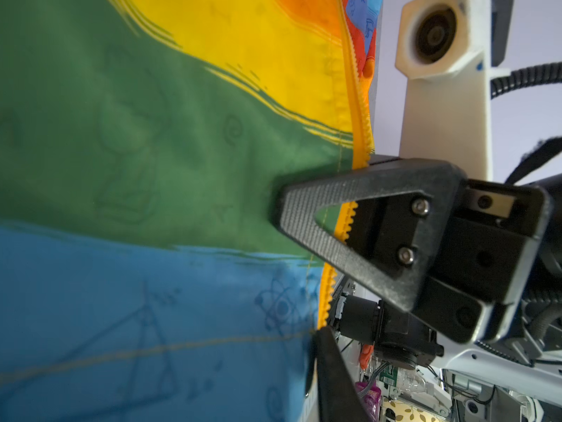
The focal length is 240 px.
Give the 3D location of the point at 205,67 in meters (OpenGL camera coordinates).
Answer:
(-0.021, 0.037, -0.067)

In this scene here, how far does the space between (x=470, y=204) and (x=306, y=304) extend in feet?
0.269

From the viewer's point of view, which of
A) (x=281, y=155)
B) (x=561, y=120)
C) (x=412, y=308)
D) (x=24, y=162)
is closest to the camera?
(x=24, y=162)

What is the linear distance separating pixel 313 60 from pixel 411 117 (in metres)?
0.061

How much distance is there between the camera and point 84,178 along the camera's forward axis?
0.182ft

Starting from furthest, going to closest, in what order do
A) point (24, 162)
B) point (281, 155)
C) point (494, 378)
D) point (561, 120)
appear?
point (561, 120) → point (494, 378) → point (281, 155) → point (24, 162)

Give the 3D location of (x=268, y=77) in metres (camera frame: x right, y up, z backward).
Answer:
(-0.004, 0.042, -0.081)

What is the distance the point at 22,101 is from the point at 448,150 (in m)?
0.147

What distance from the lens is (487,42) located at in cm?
9.3

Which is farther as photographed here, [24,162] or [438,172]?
[438,172]

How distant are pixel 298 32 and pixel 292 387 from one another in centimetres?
12.1

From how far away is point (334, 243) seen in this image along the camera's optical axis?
0.085m

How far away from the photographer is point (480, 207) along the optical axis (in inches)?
3.74

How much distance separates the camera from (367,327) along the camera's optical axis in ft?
1.186

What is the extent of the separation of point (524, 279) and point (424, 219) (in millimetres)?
44

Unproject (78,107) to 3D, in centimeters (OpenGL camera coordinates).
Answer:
(-4.3, 2.1, -5.4)

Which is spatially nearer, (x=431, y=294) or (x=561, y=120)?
(x=431, y=294)

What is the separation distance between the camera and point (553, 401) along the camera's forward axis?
0.878 feet

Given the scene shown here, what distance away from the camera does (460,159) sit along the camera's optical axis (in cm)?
10.8

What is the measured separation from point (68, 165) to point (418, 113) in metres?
0.138

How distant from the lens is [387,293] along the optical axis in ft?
0.323

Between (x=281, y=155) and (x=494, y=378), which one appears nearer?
(x=281, y=155)

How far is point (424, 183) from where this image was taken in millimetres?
91
